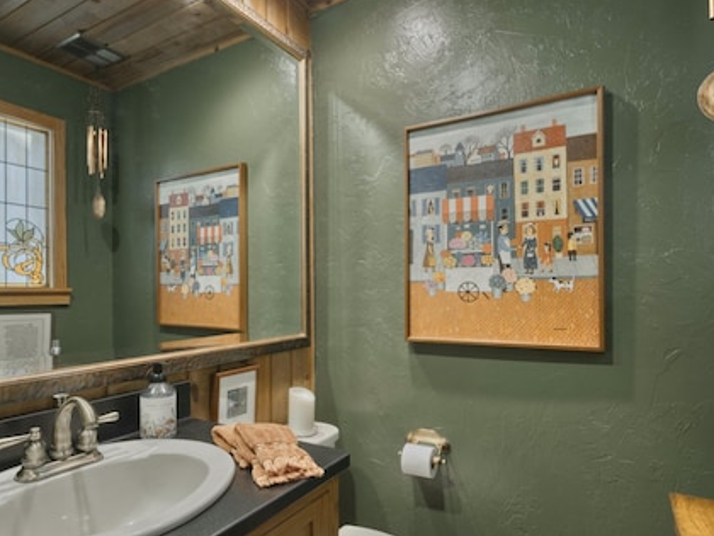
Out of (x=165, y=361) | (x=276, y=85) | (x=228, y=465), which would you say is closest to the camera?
(x=228, y=465)

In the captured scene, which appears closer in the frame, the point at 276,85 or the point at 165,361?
the point at 165,361

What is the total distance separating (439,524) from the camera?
1653 millimetres

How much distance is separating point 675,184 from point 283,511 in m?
1.33

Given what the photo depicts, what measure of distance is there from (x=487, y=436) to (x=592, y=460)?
311 mm

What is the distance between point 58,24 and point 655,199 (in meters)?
1.64

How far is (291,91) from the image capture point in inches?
76.7

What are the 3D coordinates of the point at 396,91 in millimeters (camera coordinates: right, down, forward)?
(138, -646, 1808)

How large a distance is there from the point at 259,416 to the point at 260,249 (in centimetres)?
63

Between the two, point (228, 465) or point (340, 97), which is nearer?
point (228, 465)

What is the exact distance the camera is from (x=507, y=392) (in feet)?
5.14

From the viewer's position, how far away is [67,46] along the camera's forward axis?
1.16m

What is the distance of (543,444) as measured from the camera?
1.51m

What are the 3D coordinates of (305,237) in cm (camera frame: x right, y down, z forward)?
(-22, -12, 192)

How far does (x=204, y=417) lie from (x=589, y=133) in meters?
1.46

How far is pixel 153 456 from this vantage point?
1055mm

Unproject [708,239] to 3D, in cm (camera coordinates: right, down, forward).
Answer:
(93, -7, 135)

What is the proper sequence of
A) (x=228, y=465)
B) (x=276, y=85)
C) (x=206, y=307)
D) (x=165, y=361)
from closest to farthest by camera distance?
(x=228, y=465) < (x=165, y=361) < (x=206, y=307) < (x=276, y=85)

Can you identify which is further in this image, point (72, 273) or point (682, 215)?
point (682, 215)

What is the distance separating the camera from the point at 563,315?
58.2 inches

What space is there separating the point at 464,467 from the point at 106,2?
1.78 meters

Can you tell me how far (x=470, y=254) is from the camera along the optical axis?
1625 mm

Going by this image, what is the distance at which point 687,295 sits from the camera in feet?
4.45
